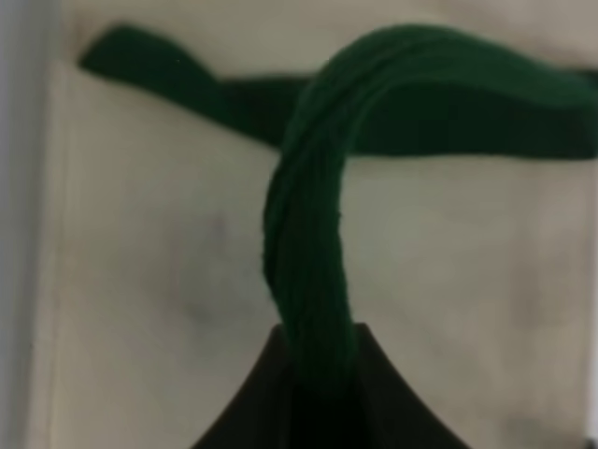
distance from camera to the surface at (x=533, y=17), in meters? approximately 0.29 m
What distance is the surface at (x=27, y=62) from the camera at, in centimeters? approximately 25 cm
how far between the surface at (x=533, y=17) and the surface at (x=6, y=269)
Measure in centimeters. approximately 28 cm
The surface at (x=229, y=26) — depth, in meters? approximately 0.26 m
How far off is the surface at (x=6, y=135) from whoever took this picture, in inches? approximately 10 in
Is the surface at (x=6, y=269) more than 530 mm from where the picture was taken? no
